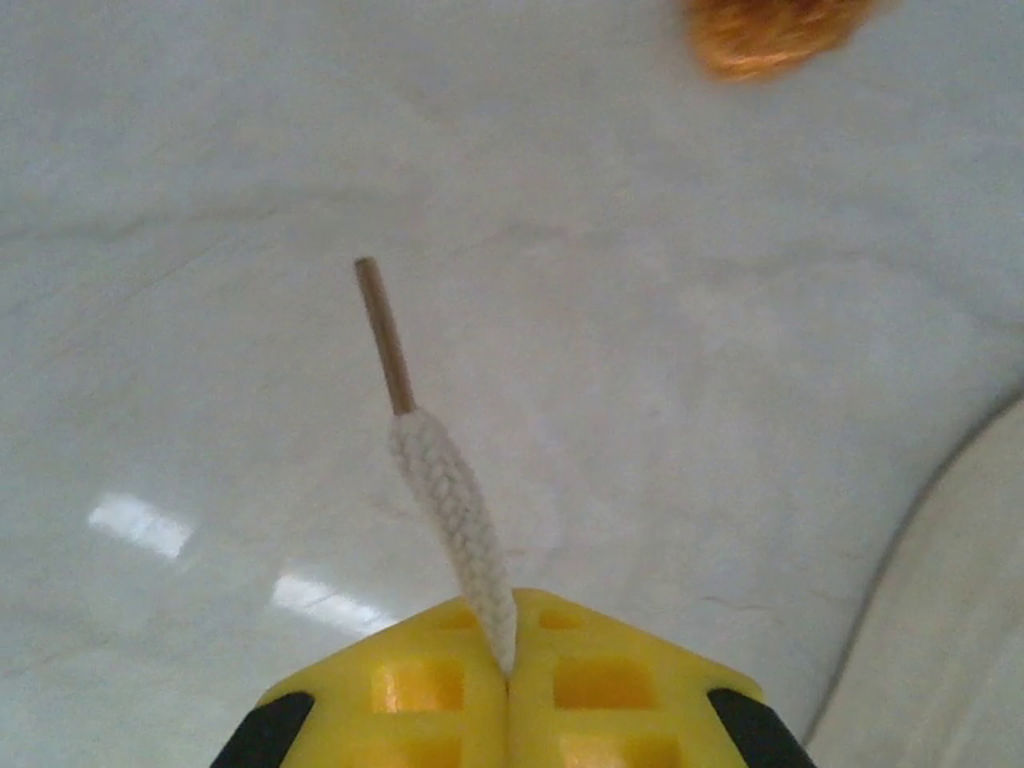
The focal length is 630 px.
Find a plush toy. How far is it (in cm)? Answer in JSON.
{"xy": [744, 39], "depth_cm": 15.0}
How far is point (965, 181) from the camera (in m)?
0.19
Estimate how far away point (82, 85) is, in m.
0.13
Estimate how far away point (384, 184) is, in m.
0.15
